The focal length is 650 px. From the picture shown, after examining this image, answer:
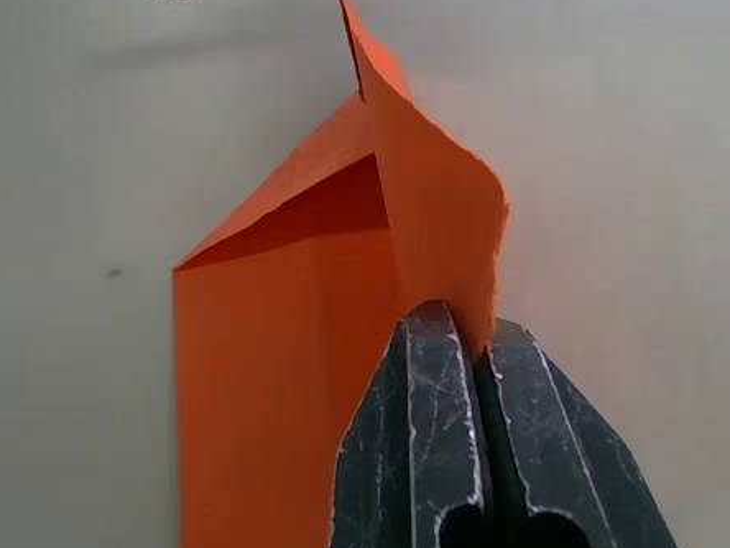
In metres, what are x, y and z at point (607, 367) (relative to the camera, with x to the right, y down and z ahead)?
(0.057, 0.022, 0.149)

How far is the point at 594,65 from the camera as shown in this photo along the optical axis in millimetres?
204

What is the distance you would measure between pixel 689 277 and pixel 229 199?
4.92 inches

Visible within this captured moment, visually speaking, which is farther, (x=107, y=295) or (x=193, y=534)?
(x=107, y=295)

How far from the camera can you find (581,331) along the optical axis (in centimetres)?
15.4

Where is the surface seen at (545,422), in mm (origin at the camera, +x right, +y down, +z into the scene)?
(19, 15, 65)

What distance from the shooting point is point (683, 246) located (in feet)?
0.544

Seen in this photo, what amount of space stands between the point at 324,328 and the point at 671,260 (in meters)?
0.092

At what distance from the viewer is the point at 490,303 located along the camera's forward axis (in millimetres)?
84

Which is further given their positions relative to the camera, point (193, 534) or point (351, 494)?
point (193, 534)

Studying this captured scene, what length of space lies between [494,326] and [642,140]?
0.134m

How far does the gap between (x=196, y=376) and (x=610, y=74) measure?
156mm

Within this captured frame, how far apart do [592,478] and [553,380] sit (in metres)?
0.013

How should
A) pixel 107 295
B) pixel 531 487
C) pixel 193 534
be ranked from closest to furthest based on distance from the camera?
pixel 531 487 < pixel 193 534 < pixel 107 295

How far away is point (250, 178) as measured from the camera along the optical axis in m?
0.184

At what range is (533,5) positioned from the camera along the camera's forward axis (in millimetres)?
221

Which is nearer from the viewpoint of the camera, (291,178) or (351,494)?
(351,494)

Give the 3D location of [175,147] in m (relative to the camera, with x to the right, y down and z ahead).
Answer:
(-0.055, -0.037, 0.191)

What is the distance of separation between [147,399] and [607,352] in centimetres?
10.8

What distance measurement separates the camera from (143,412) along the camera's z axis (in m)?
0.149

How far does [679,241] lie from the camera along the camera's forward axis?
0.546 feet

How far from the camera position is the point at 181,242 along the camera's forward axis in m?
0.173

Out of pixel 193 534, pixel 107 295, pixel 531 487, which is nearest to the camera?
pixel 531 487
